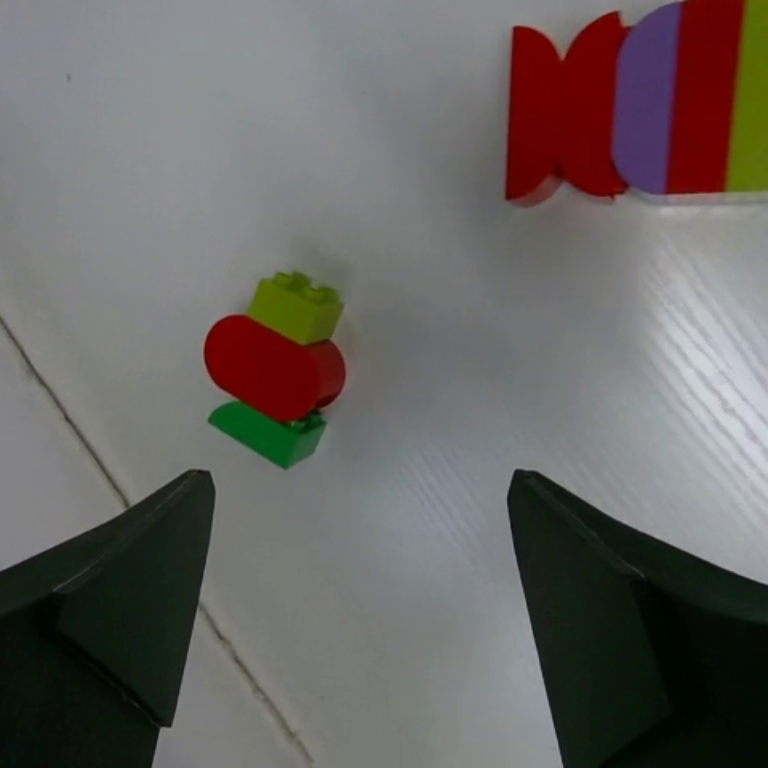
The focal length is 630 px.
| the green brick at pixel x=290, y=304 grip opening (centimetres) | 2.6 |
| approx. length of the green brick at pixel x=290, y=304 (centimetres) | 4.1 |
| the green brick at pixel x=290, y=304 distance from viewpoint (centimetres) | 28.4 |
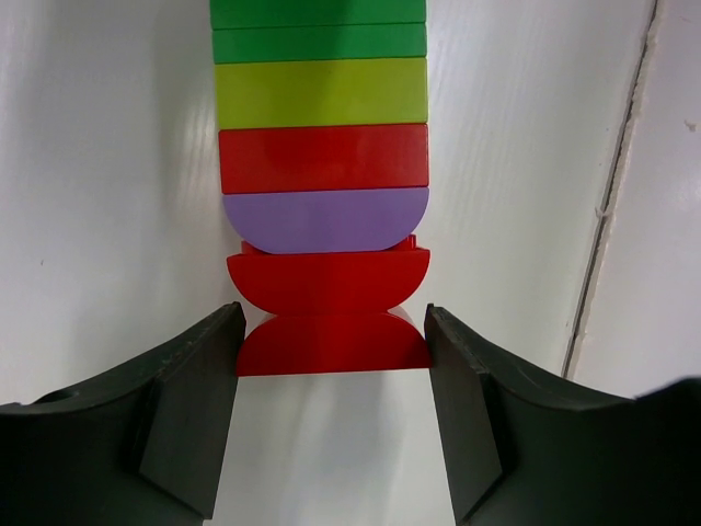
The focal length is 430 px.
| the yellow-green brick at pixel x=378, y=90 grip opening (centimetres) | 1.9 |
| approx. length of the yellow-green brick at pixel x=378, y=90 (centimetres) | 6.2 |
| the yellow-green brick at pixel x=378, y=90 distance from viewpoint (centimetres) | 12.6 |
